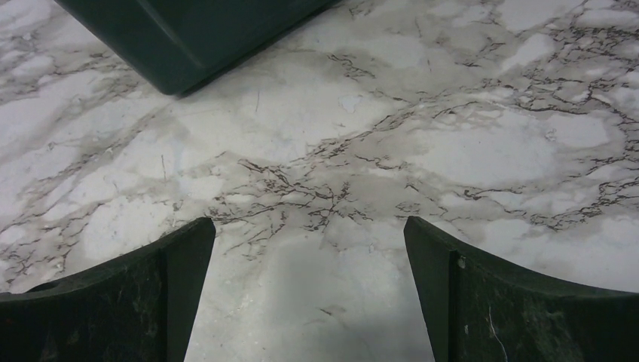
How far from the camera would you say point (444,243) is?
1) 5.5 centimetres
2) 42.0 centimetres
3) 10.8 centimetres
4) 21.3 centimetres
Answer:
3) 10.8 centimetres
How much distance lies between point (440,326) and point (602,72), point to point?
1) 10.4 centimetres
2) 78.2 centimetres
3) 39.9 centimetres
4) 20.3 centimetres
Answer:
4) 20.3 centimetres
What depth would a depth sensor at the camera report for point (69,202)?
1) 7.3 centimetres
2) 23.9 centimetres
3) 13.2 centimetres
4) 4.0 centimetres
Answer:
2) 23.9 centimetres
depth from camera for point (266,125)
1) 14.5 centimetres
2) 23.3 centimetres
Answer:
2) 23.3 centimetres
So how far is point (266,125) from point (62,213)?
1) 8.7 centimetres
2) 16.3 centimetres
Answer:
2) 16.3 centimetres
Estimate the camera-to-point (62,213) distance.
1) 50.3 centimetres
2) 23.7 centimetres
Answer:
2) 23.7 centimetres
